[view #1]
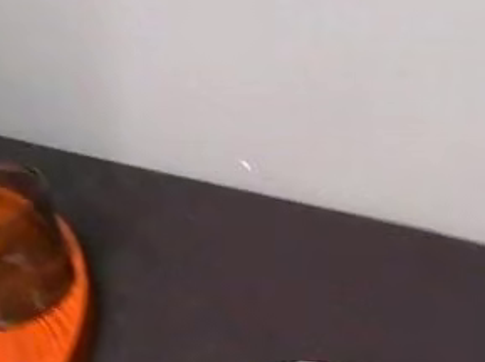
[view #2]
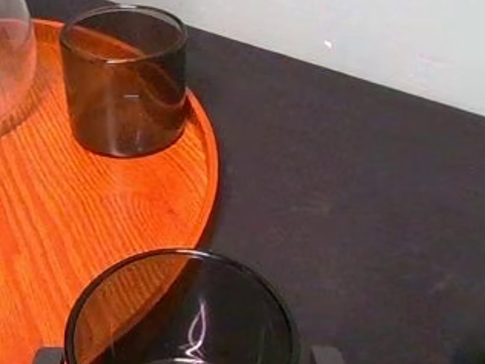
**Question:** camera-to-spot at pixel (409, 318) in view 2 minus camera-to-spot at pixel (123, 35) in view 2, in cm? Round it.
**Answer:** -8

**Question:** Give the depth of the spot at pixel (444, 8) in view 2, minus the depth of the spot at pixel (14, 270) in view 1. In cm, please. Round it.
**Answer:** 5

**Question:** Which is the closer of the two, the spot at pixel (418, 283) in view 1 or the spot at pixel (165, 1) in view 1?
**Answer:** spot at pixel (418, 283) in view 1

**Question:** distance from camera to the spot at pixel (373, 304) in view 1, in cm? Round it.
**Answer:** 32

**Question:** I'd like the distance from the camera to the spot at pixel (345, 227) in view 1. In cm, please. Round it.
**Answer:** 38

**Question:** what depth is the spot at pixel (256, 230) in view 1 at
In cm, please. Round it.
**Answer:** 39

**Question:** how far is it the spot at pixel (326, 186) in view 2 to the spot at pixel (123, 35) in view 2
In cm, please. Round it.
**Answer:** 14

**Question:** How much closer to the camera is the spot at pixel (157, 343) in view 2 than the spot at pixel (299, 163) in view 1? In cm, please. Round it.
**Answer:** 19

